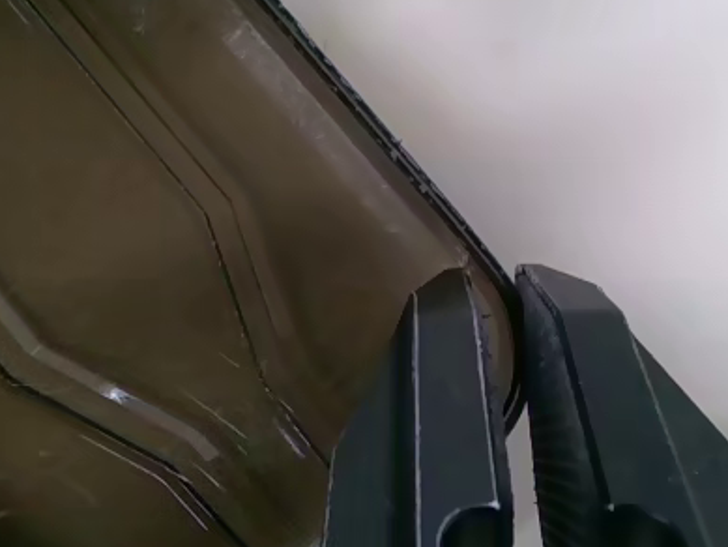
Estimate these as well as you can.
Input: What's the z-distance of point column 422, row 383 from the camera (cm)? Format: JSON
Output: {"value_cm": 7.2}
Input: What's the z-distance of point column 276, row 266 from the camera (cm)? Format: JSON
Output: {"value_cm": 10.6}
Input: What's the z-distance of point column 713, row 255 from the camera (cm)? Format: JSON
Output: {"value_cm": 11.9}
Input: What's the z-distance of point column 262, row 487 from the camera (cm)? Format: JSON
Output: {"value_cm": 9.8}
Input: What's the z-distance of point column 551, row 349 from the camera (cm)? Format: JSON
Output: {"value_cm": 7.7}
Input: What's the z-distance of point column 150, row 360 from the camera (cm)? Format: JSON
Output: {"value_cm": 10.3}
